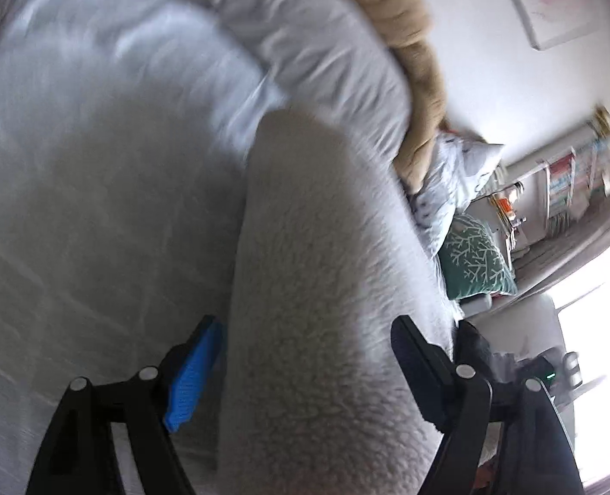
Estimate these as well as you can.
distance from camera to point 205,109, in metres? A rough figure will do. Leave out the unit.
0.27
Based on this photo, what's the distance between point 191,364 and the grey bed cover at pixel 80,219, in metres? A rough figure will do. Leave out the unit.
0.15
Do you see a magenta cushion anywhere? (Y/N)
N
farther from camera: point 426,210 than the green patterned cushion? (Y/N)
N
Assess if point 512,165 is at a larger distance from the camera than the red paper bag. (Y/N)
Not in frame
